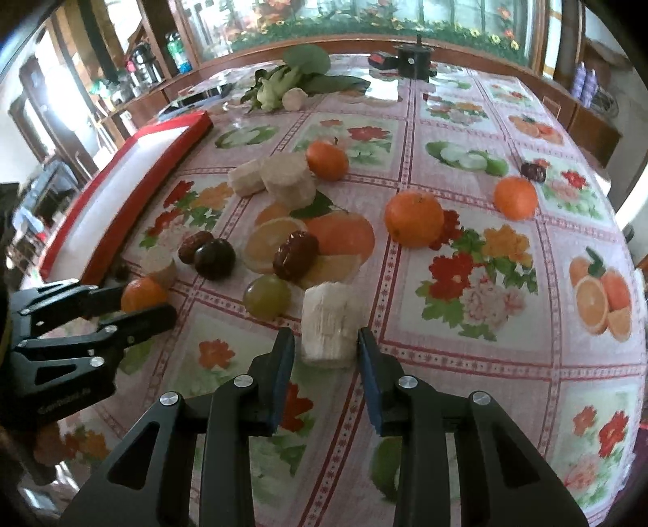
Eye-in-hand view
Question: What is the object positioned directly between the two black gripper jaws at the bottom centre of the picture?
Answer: A pale, whitish chunk

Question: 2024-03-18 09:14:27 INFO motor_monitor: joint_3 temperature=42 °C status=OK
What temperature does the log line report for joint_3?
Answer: 42 °C

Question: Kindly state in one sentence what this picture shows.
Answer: The picture shows black robotic grippers over a table with a patterned cloth, on which pieces of fruit and pale chunks are scattered.

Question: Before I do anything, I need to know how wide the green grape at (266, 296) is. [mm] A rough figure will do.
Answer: Approximately 25 millimetres.

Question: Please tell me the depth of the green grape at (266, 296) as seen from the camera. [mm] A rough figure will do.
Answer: Somewhere near 129 millimetres.

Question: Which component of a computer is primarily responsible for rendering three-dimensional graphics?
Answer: The graphics processing unit (GPU)

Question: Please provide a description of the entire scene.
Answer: A table covered with a cloth printed with flowers and fruit holds small orange fruits, dark oval fruits, a green grape and several pale chunks. Black gripper jaws reach in from the bottom and the left, and a red-framed white panel lies at the left side of the table. Windows and wooden framing are visible in the background.

